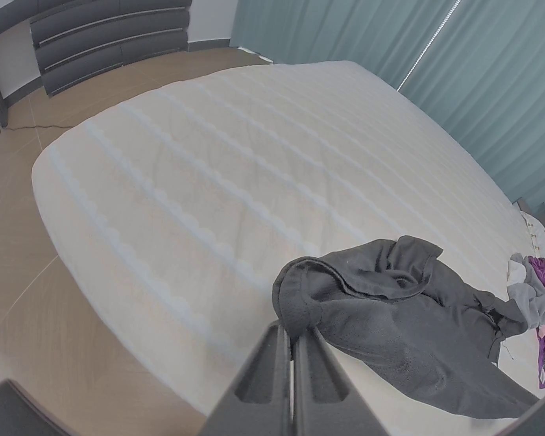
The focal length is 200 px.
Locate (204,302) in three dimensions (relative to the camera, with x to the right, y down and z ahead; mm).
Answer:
(-72, 88, 201)

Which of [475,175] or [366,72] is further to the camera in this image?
[366,72]

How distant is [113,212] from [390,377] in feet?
1.312

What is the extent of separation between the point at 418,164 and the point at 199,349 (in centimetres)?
64.9

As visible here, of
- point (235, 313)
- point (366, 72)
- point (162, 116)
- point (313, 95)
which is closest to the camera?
point (235, 313)

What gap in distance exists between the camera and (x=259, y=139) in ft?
1.158

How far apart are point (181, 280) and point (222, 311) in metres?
0.055

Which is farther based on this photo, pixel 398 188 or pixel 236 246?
pixel 398 188

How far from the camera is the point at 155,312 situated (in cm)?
18.4

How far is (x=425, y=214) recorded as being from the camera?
378 millimetres

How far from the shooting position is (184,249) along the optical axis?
0.730 ft

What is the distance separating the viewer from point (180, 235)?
22.9 cm

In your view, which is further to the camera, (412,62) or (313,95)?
(412,62)

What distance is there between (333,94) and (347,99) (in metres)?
0.053

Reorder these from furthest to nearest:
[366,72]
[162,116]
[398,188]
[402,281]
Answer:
[366,72]
[398,188]
[162,116]
[402,281]

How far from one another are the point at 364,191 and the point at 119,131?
1.461 ft

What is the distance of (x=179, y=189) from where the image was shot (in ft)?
0.853

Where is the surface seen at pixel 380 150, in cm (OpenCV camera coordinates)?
(27.0, -17.1, 45.6)

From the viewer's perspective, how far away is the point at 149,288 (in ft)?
0.632

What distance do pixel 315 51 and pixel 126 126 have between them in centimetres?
164.3

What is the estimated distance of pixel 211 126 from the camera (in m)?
0.341

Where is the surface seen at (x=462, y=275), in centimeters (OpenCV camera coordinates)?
(40.9, 12.5, 32.0)

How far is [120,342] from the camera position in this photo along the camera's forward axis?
0.534ft
